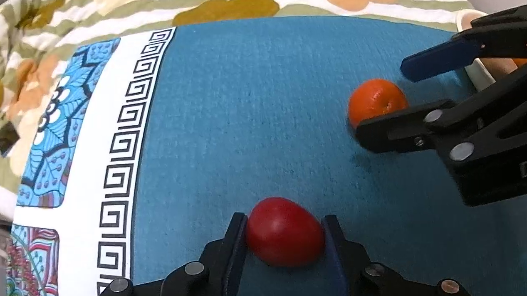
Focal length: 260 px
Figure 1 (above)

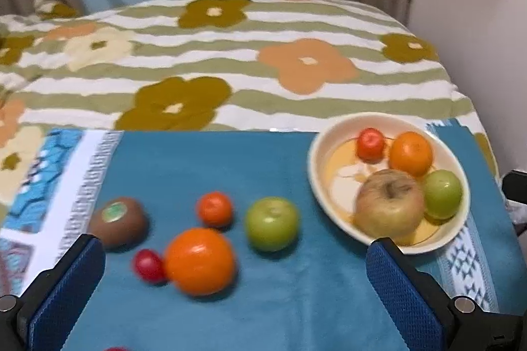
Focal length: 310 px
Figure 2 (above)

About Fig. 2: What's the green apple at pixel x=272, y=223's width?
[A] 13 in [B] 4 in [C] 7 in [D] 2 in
[D]
